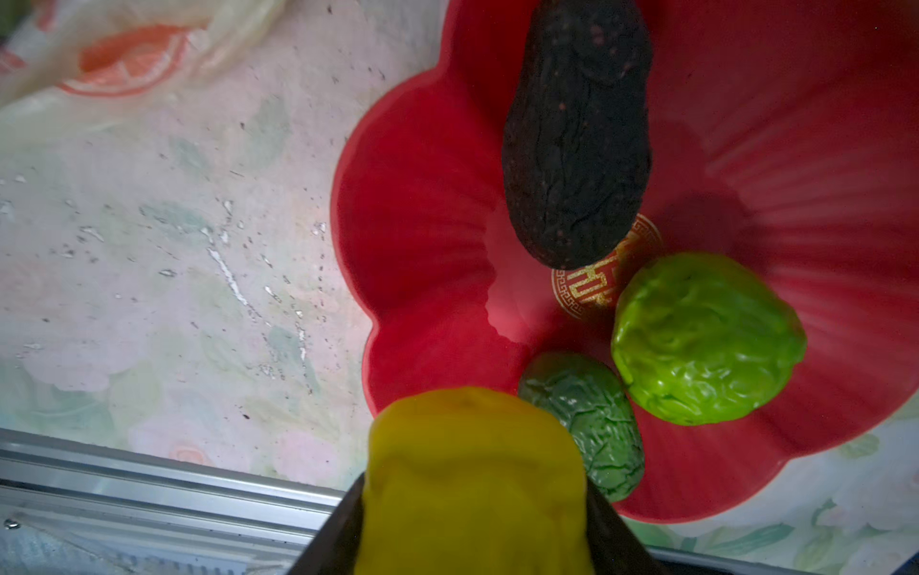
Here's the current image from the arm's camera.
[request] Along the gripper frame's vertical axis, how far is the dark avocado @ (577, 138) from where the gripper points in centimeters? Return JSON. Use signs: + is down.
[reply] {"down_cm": -8.4}
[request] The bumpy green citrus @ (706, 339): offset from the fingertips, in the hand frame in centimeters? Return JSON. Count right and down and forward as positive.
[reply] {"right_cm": 9.3, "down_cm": -1.9, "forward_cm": 4.3}
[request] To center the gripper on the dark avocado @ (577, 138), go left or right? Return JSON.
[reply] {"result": "right"}
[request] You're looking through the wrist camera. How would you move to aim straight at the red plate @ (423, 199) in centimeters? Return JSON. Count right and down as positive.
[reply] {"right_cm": -1.8, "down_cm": -6.1}
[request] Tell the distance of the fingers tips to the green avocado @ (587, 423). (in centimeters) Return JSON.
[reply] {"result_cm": 7.7}
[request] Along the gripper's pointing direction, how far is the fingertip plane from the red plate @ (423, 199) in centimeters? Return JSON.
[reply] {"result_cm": 7.7}
